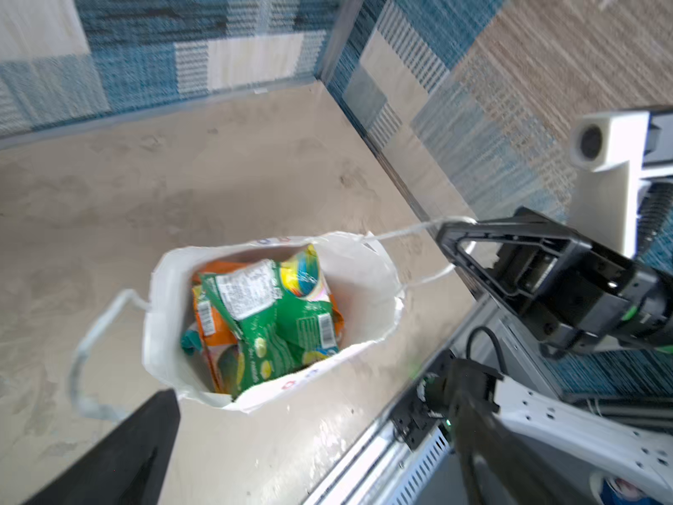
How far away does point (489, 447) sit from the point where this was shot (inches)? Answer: 2.9 inches.
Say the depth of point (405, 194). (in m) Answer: 0.809 meters.
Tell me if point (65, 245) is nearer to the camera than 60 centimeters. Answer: Yes.
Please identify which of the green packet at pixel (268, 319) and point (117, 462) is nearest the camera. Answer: Point (117, 462).
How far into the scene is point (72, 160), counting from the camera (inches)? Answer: 17.9 inches.
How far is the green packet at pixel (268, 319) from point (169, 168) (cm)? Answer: 40.1 centimeters.
